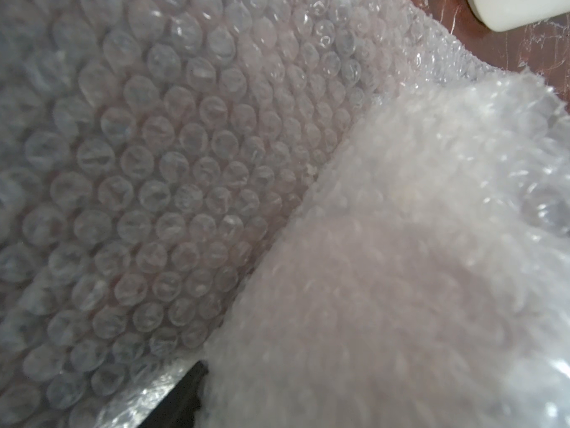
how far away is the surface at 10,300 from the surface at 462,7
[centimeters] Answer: Roughly 24.3 cm.
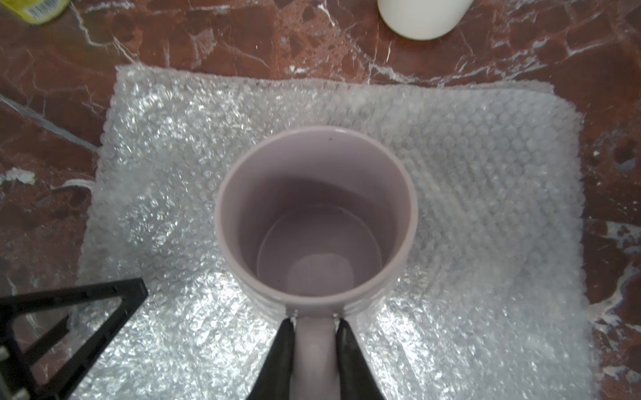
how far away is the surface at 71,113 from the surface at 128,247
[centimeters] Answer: Roughly 14.4 cm.
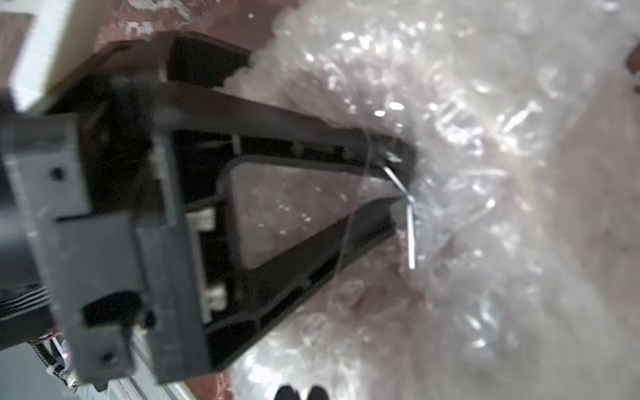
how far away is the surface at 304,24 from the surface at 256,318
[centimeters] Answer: Roughly 6.8 cm.
